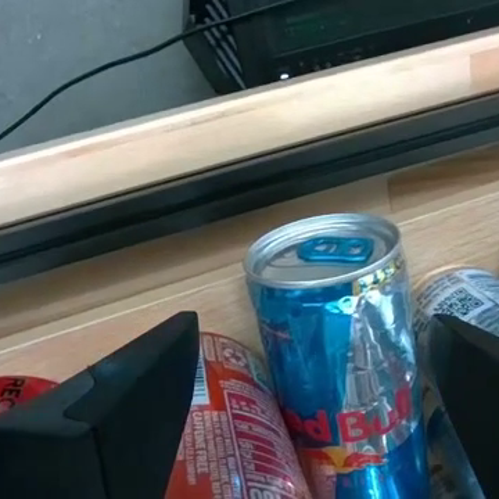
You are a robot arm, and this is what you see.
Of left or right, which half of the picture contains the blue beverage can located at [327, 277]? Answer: right
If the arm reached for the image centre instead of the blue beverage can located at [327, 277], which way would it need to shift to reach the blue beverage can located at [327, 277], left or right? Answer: right
